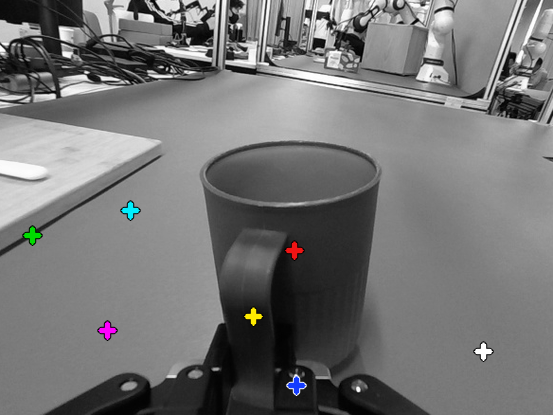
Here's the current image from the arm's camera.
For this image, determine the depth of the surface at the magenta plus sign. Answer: 19.2 cm
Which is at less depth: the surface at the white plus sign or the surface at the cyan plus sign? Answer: The surface at the white plus sign
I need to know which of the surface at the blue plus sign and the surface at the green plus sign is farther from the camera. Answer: The surface at the green plus sign
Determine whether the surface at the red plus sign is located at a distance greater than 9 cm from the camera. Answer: Yep
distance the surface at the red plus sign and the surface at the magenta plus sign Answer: 11.8 cm
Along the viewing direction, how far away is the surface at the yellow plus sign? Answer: 12.5 cm
